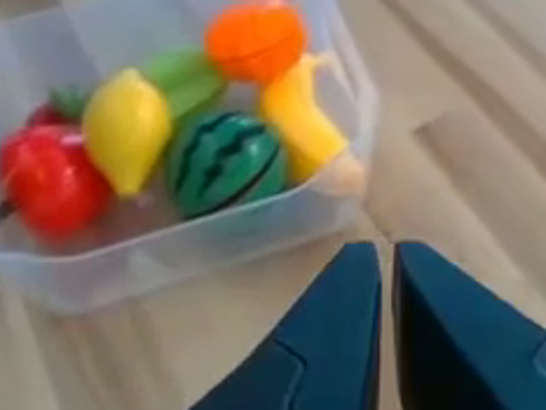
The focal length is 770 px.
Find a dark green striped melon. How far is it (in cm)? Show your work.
Position in the image: (226, 160)
Edge pixels: (168, 174), (280, 143)
Size in pixels = sqrt((280 - 168)^2 + (174 - 143)^2) = 116 px
Actual size: about 5.7 cm
Depth = focal length * actual size / size in pixels = 770 * 5.7 / 116 = 37.8 cm
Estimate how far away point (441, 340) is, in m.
0.078
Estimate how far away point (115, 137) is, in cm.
36.9
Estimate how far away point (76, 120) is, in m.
0.427
